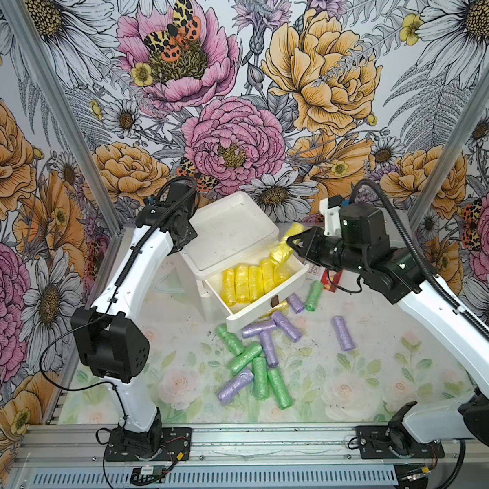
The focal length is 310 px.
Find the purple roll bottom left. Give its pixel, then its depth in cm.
(246, 376), 83.3 cm
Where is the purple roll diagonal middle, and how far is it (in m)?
(295, 334), 0.921 m
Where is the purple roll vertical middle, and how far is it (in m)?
(265, 339), 0.907 m
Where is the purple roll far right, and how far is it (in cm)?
(347, 343), 90.8 cm
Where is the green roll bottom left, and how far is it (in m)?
(261, 382), 0.825 m
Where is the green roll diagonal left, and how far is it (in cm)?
(253, 351), 87.7 cm
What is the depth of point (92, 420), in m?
0.791
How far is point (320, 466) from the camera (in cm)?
73.6
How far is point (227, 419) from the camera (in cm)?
79.6
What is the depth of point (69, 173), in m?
0.968
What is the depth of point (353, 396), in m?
0.833
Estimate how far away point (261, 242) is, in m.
0.849
